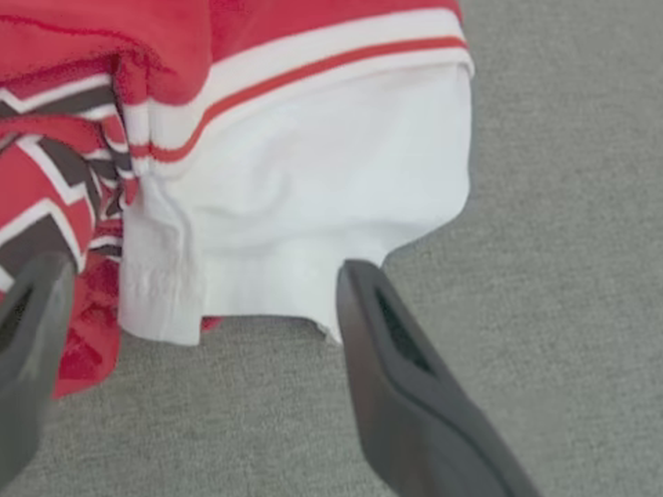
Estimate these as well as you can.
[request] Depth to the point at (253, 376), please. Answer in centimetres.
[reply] roughly 19.8 cm
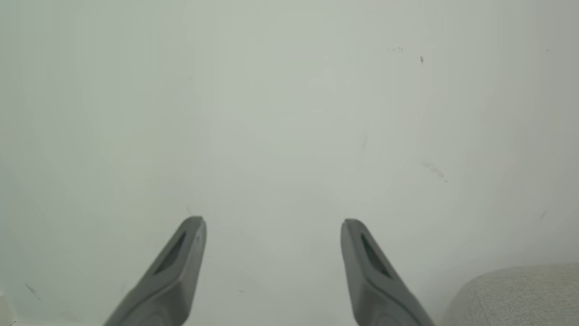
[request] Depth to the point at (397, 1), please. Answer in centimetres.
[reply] roughly 50.0 cm
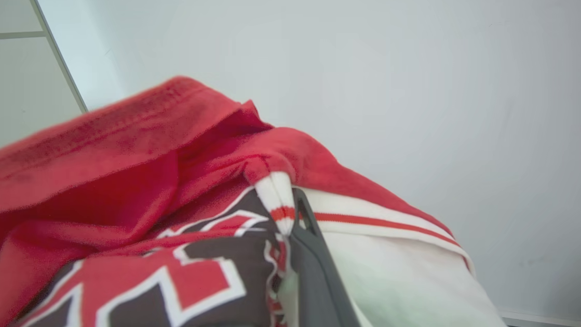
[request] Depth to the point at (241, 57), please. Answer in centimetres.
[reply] roughly 54.5 cm
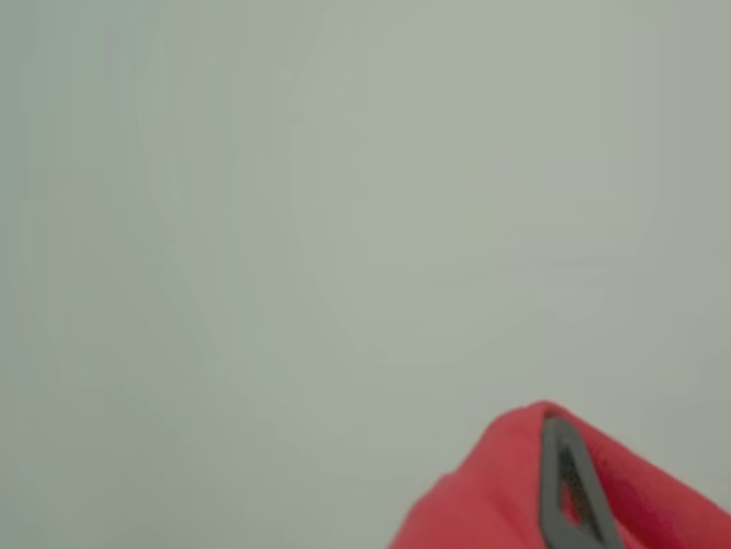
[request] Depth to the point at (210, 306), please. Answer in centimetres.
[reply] roughly 62.8 cm
